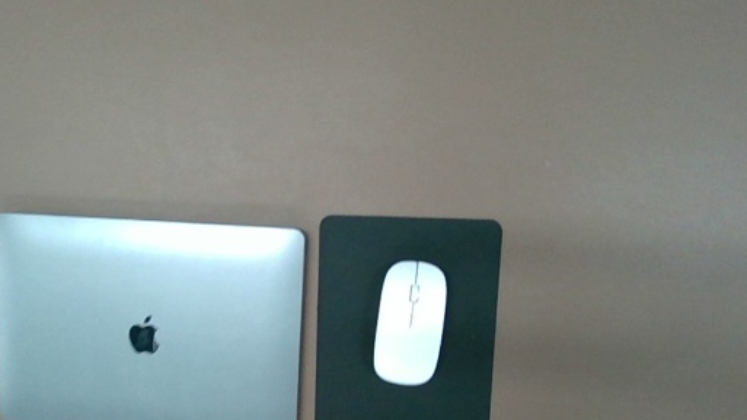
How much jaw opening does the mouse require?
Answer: about 6.0 cm
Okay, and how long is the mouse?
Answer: about 11.3 cm
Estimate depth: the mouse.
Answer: about 50.5 cm
